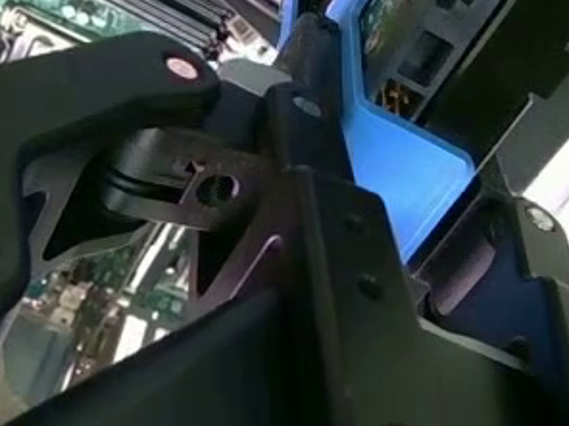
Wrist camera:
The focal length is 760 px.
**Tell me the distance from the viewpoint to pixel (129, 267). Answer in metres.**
Roughly 0.394 metres.

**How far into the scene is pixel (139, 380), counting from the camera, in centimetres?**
7.0 centimetres.

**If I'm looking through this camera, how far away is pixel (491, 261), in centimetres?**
Close to 12.1 centimetres.

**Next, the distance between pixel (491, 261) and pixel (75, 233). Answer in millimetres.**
That's roughly 63 millimetres.

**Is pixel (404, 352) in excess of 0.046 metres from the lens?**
yes

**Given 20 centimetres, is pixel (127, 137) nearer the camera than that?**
yes

